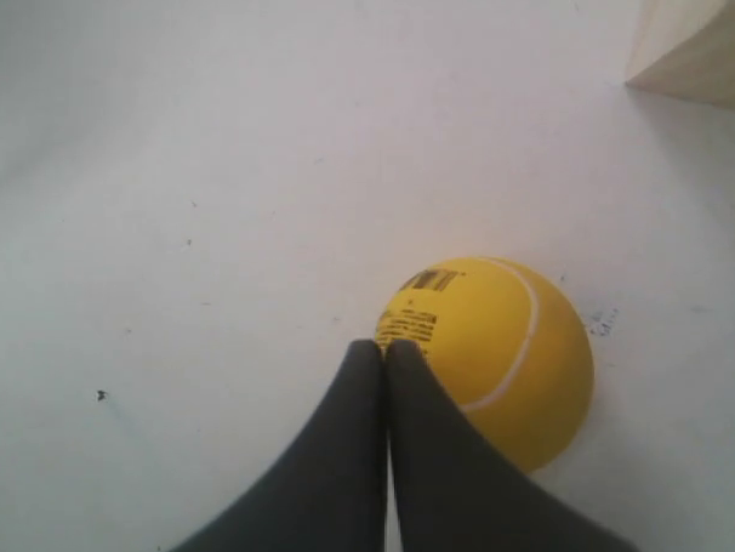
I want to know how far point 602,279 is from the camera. Seen from the camera, point 602,279 lies at a depth of 19.3cm.
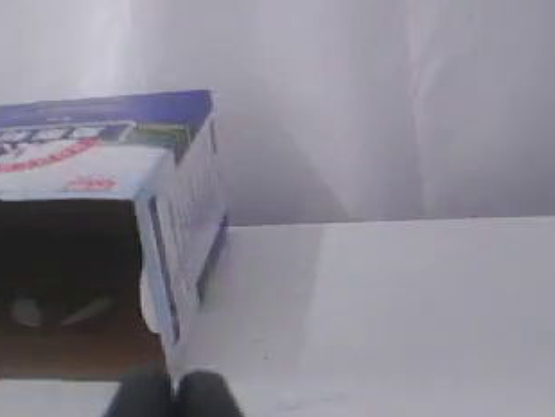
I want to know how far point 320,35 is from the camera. Seen from the camera, point 320,35 lies at a depth of 79.7cm.
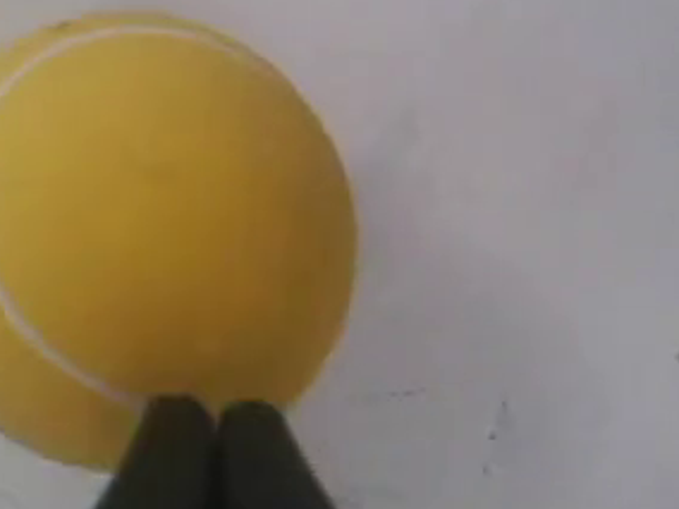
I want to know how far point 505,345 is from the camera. Seen from the camera, point 505,345 lies at a depth of 21.7cm.
